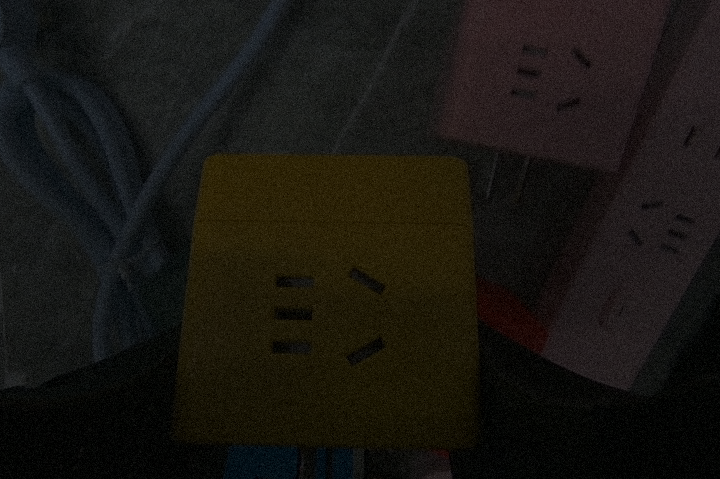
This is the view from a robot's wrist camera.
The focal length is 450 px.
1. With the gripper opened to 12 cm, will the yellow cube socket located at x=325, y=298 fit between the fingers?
Yep
